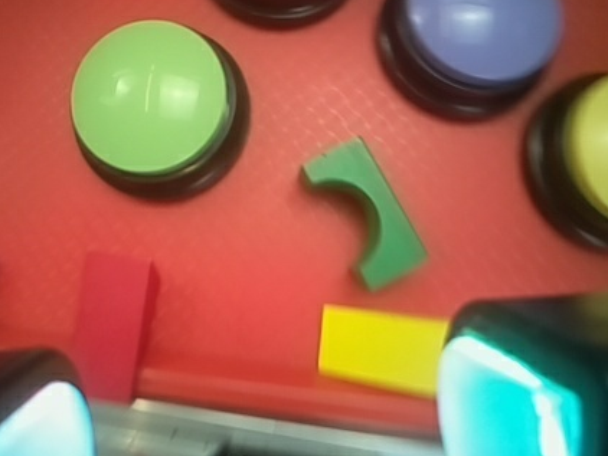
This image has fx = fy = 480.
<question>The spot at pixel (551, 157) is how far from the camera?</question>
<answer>223 millimeters.</answer>
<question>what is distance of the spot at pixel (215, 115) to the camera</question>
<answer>203 millimeters.</answer>
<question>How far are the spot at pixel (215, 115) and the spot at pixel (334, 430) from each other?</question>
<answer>157 millimeters.</answer>
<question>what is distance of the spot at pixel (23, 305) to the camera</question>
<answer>226 millimeters.</answer>
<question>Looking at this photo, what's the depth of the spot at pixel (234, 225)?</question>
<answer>232 millimeters.</answer>
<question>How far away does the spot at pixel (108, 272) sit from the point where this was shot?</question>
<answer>211 millimeters.</answer>
